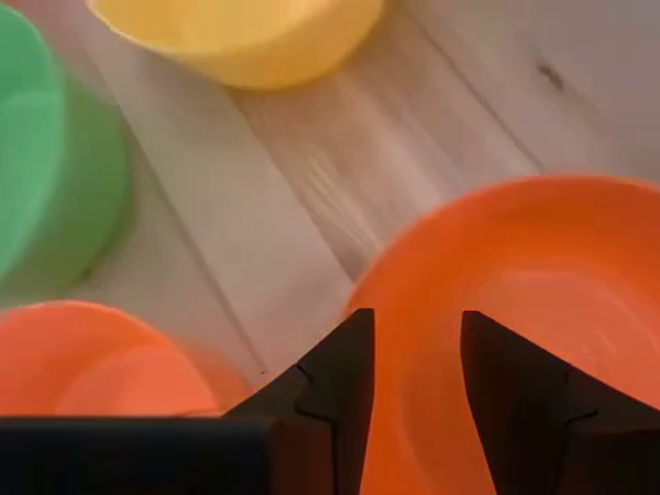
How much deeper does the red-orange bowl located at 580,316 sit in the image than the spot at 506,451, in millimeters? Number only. 56
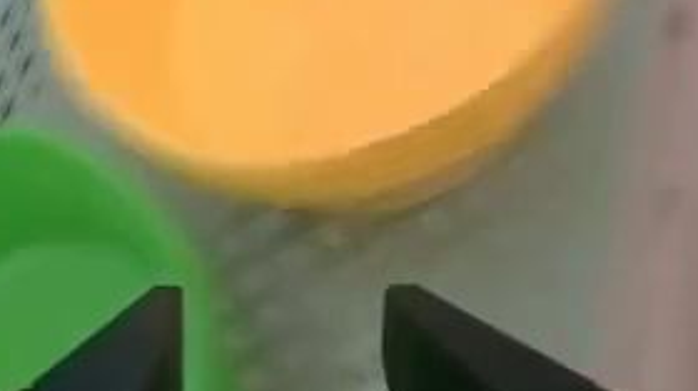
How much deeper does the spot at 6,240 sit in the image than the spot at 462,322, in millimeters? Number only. 111
